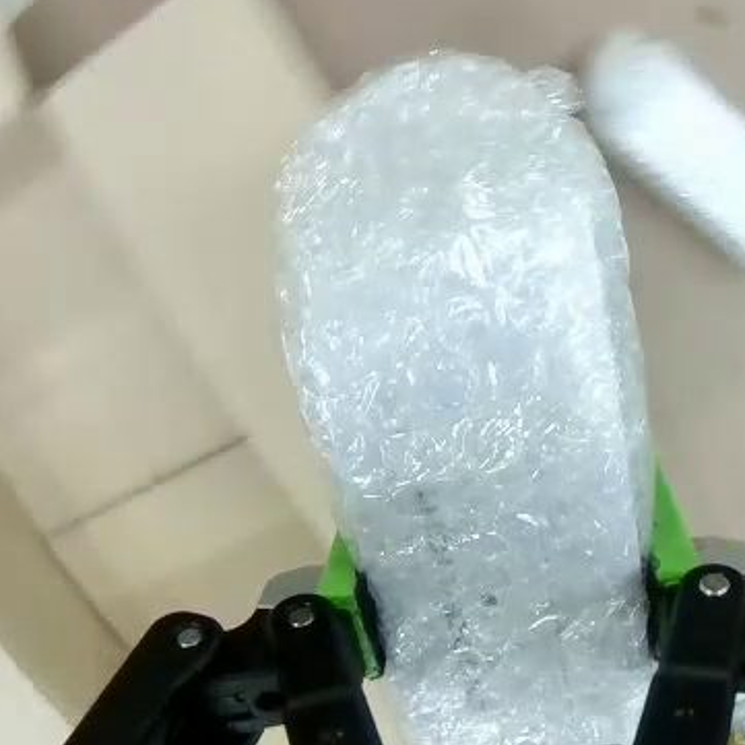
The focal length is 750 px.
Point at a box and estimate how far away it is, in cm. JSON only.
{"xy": [89, 349], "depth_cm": 44.8}
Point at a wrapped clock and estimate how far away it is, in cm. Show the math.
Pixel: (463, 413)
Edge pixels: (309, 429), (643, 383)
Apparent size = sqrt((643 - 309)**2 + (429 - 383)**2) = 337 px
Actual size ~ 5.3 cm
Depth = focal length * actual size / apparent size = 750 * 5.3 / 337 = 11.8 cm
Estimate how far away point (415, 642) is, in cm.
12.0
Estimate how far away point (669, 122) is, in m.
0.34
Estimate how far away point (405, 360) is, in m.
0.11
